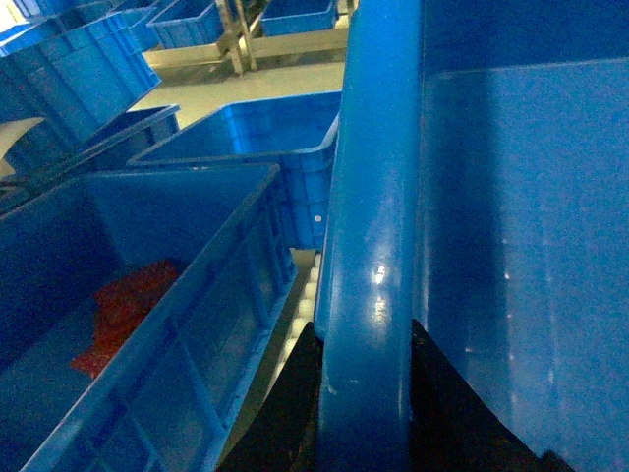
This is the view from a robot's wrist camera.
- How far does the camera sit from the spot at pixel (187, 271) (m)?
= 0.310
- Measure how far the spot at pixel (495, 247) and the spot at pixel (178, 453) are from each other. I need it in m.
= 0.267
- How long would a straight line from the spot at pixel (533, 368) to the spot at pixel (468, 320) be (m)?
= 0.038
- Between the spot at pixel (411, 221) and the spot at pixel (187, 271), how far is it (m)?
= 0.263
